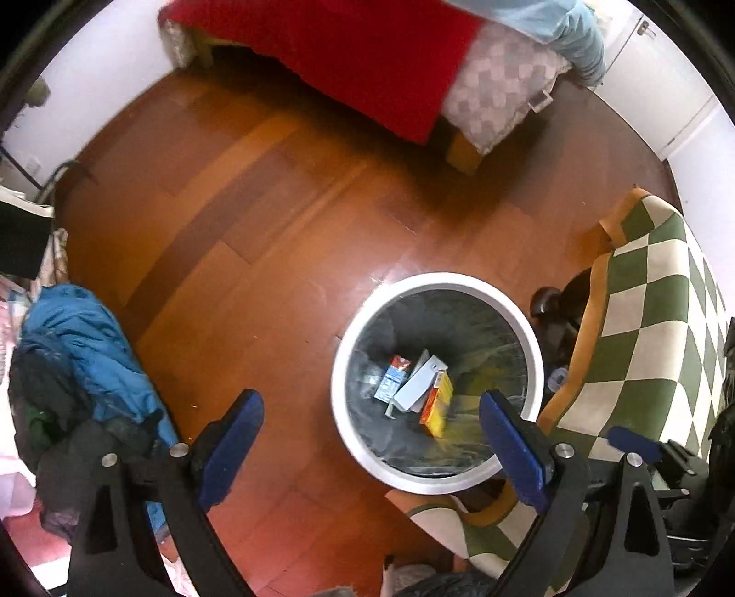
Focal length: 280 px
* **the spot at pixel x=336, y=548 distance from viewpoint:** 44.3 centimetres
* **depth to the spot at pixel x=271, y=206:** 61.1 centimetres
* **front-most of the spot at pixel x=271, y=99, the spot at pixel x=479, y=532:** the spot at pixel x=479, y=532
